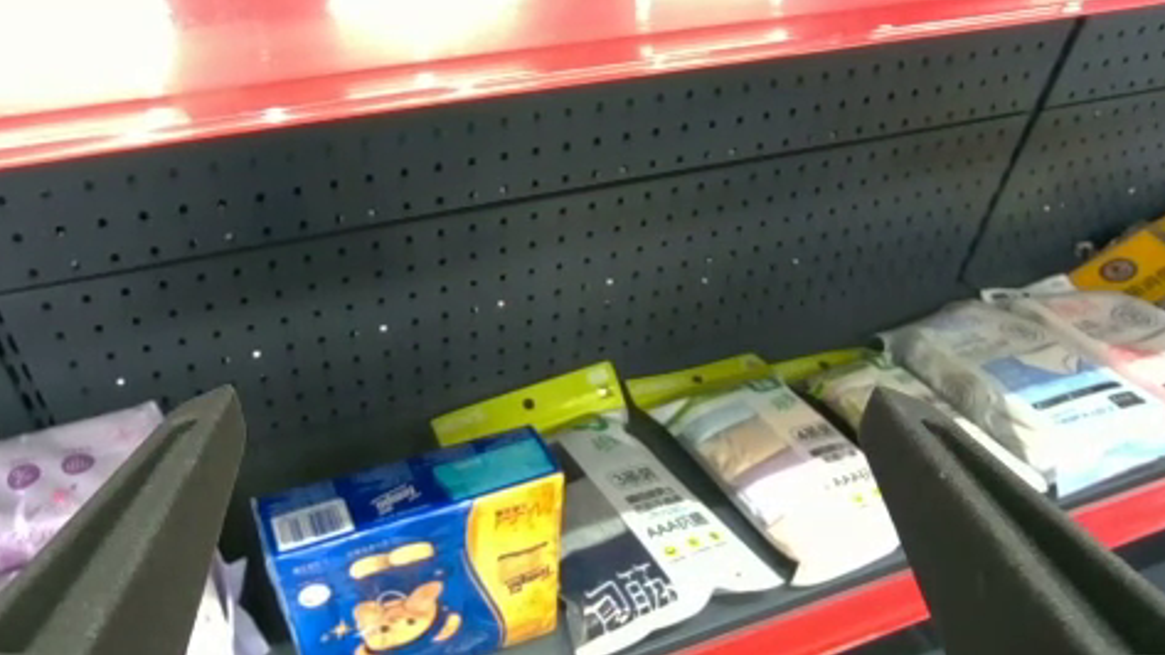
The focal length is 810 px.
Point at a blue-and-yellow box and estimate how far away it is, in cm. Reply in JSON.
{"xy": [407, 582], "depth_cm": 43.8}
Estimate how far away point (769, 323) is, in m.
0.743
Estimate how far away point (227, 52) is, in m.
0.184
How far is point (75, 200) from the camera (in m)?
0.478
